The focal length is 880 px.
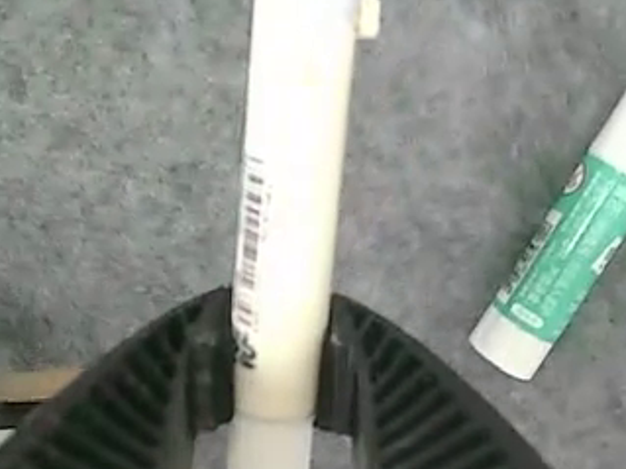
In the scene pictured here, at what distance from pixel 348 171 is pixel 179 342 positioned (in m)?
0.118

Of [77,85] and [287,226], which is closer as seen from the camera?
[287,226]

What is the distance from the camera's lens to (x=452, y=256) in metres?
0.242

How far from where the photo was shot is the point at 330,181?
118 mm

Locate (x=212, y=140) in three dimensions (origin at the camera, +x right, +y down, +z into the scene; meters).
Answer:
(-0.026, -0.024, 0.229)

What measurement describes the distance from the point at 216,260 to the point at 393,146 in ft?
0.185

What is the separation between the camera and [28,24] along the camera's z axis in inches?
8.61

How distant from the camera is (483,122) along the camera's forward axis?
0.230m

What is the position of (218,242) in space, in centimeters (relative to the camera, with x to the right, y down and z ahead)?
(-2.5, 0.2, 23.8)

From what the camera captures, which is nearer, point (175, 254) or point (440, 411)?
point (440, 411)

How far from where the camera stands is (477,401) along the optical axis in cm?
11.0

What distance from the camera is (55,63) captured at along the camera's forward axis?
22.2 centimetres

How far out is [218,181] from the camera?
0.233 meters

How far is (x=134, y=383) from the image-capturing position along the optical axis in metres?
0.112

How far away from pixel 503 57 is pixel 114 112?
0.331ft

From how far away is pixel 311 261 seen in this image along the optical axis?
12.1cm

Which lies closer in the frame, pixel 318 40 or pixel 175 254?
pixel 318 40

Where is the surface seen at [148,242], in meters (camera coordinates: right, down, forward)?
(-0.044, 0.002, 0.237)

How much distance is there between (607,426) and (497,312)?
0.171 ft

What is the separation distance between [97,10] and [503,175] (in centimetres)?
11.3

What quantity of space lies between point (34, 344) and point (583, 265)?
14.8 cm
